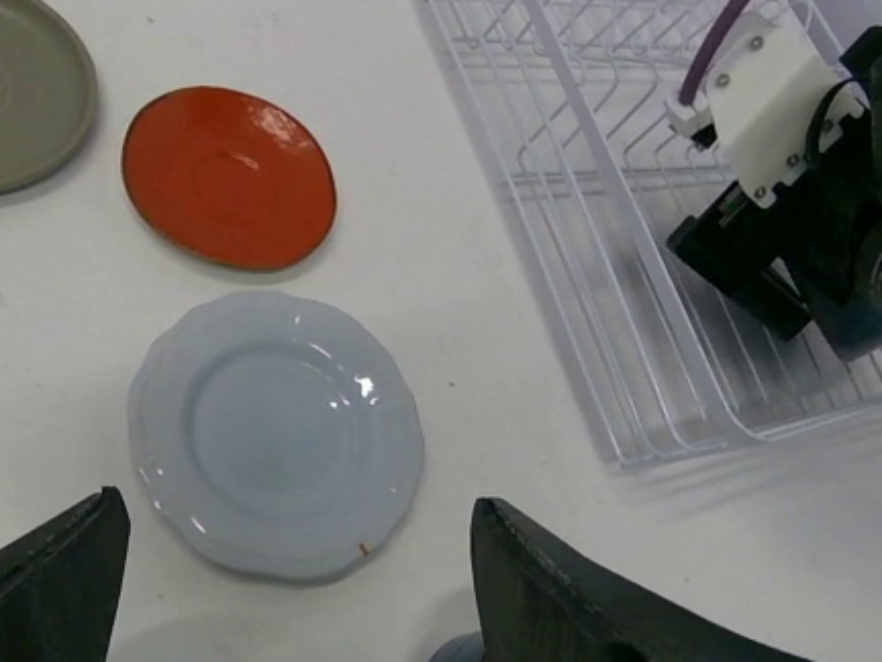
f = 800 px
Need the left-right offset of the orange-red plate at (223, 174) wrt the fingertips.
=> left: 2.2 inches
Test item: indicate whether the pale blue-white plate at (278, 450) is located left or right of the gripper.
=> left
Tell me the sideways distance I'd have to cover to line up with the dish rack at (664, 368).
=> right: 8.7 inches
